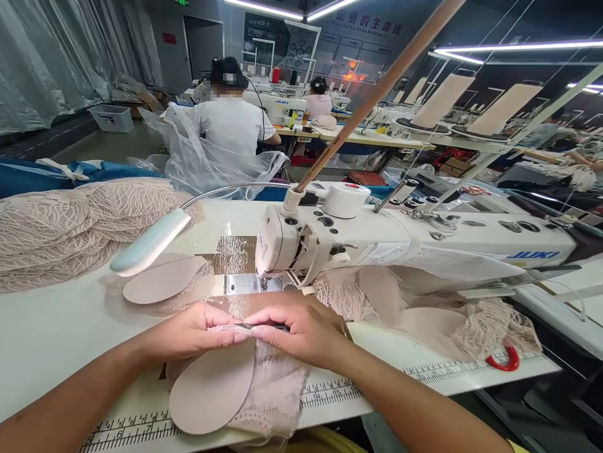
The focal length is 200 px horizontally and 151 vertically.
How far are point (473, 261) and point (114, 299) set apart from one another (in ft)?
1.621

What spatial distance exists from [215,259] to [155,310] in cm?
13.6

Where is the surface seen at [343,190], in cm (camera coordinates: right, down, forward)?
(4.1, -4.7, 20.4)

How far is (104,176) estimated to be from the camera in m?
0.390

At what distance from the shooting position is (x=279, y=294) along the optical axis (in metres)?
0.345

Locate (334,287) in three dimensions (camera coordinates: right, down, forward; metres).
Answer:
(0.054, 0.140, 0.351)

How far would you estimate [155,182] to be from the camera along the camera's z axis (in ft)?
1.176

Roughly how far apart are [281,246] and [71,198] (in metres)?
0.387

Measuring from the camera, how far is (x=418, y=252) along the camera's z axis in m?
0.239

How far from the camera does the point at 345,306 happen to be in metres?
0.332

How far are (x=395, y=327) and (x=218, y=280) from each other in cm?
31.5

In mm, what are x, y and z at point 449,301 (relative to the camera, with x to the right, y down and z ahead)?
(265, 180, 399)

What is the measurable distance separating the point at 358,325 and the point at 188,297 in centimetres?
28.2

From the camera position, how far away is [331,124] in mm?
1512

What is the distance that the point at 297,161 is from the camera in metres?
2.368

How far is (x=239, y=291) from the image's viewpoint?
0.327m

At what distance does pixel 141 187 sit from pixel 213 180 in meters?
0.162

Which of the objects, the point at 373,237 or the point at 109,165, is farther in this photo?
the point at 109,165

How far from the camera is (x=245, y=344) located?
225 millimetres
